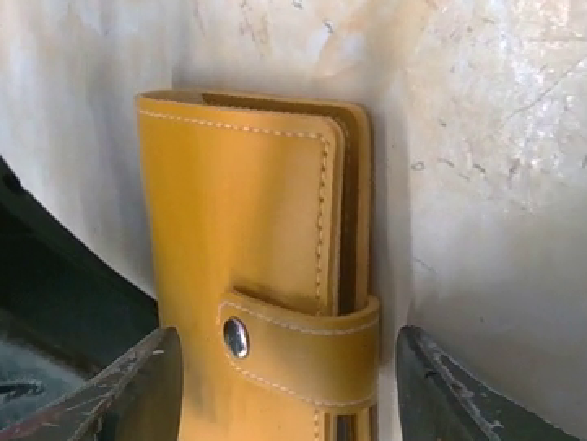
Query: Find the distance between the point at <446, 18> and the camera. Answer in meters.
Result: ~0.125 m
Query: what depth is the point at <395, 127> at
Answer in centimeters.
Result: ~14.0 cm
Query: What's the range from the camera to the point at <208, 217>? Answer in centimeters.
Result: ~16.9 cm
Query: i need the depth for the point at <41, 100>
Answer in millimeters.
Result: ~277 mm
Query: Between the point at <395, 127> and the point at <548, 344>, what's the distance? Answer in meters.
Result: ~0.050 m
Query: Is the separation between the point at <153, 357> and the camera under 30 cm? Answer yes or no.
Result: Yes
